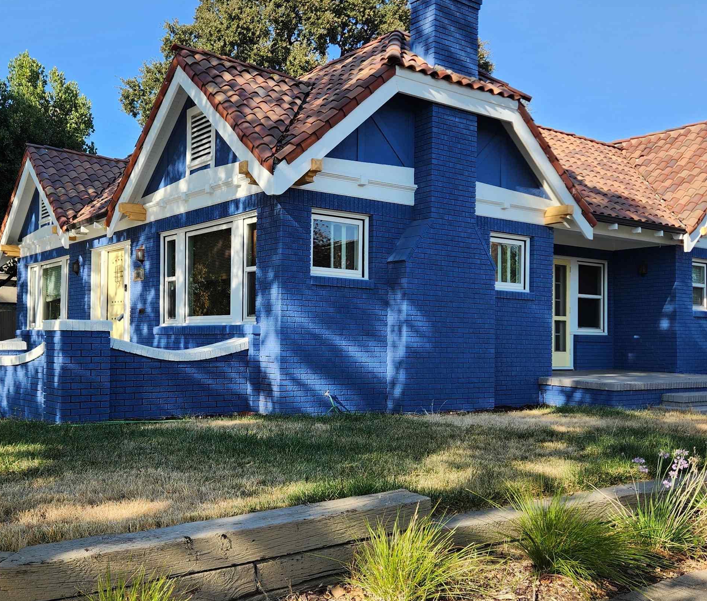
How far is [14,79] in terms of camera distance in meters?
28.7

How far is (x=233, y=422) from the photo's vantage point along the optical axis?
906 centimetres

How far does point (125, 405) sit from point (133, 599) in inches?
260

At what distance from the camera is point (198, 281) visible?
12.3 metres

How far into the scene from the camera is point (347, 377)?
10.7m

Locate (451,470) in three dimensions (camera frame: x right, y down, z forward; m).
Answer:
(0.79, 1.37, 6.02)

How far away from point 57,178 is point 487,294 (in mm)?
10486

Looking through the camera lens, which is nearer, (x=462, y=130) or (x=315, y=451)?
(x=315, y=451)

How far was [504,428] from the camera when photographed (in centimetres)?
891

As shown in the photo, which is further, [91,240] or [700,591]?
[91,240]

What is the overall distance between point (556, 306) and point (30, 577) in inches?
552

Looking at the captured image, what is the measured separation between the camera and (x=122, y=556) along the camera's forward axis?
10.6 feet

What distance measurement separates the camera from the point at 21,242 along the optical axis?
746 inches

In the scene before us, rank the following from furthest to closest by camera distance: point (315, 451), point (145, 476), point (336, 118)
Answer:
point (336, 118) > point (315, 451) > point (145, 476)

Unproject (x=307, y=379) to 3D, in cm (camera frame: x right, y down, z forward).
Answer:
(-64, 109, 1030)

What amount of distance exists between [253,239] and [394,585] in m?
8.05

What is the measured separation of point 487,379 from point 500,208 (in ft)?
9.36

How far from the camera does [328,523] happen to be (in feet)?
12.9

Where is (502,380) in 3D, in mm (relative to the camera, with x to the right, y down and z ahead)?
(2464, 1334, 12403)

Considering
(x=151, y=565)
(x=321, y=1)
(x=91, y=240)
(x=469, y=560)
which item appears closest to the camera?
(x=151, y=565)

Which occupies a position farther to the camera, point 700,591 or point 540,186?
point 540,186

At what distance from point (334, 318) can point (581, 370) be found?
7380 millimetres

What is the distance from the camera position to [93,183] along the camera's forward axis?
17262mm
